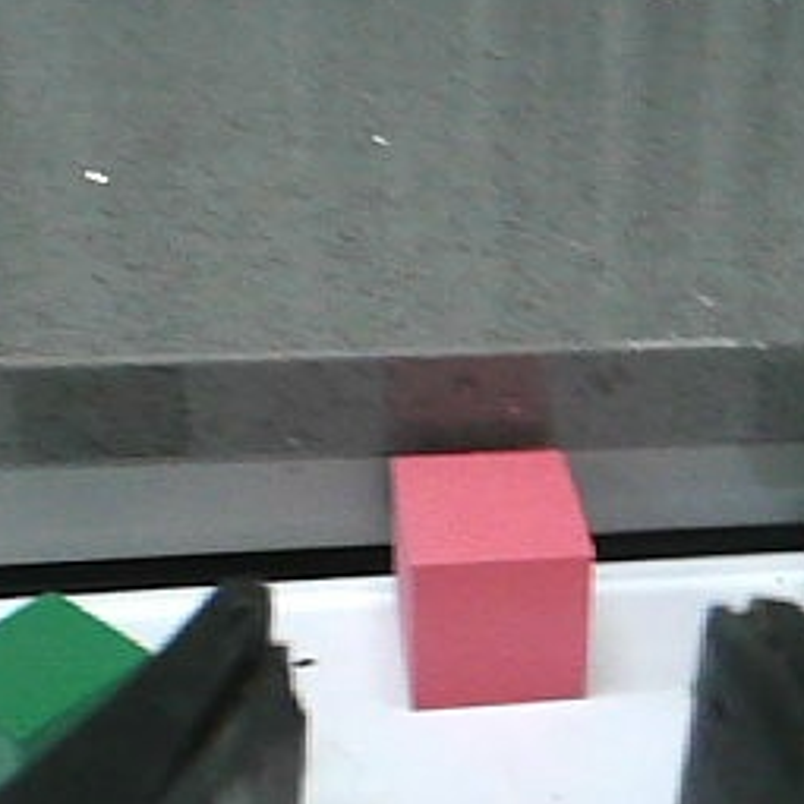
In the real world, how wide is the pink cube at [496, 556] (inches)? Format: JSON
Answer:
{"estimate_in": 2.4}
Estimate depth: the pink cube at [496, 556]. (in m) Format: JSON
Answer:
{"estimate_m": 0.483}
